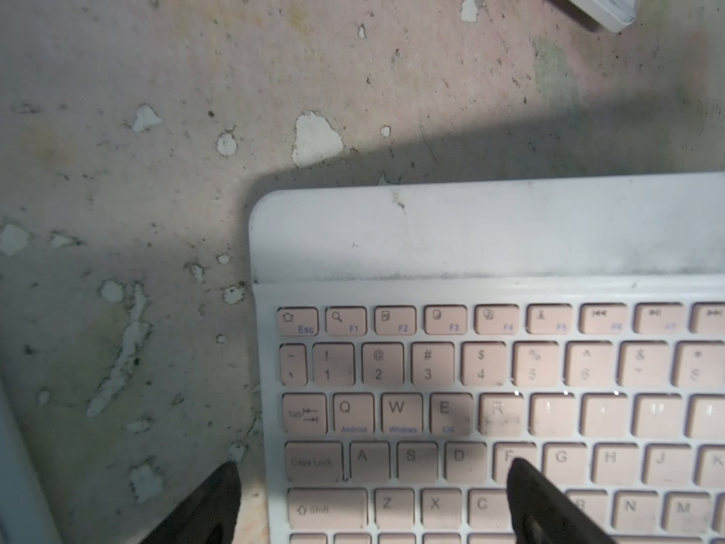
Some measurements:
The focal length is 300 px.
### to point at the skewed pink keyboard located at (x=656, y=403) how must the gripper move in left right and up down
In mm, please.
92 millimetres right and 10 millimetres up.

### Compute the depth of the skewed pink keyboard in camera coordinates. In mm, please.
100 millimetres.

